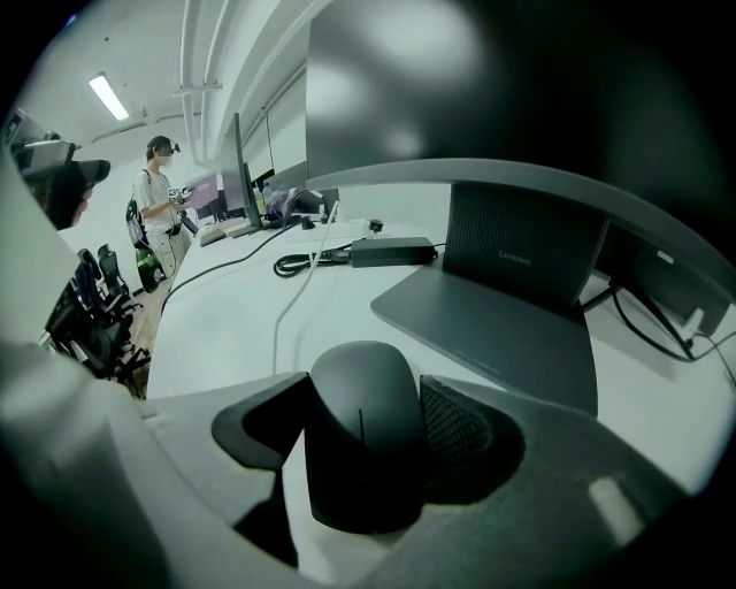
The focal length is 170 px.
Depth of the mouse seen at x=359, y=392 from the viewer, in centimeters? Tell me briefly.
Seen from the camera, the mouse seen at x=359, y=392 lies at a depth of 7.8 cm.

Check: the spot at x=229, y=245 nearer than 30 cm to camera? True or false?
false

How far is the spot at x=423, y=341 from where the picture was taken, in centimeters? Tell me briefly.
The range from the camera to the spot at x=423, y=341 is 13.7 cm.

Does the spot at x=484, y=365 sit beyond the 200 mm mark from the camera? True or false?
false

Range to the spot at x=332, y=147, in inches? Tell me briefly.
The spot at x=332, y=147 is at a depth of 6.9 in.

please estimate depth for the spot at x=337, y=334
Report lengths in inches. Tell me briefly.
Seen from the camera, the spot at x=337, y=334 lies at a depth of 6.2 in.

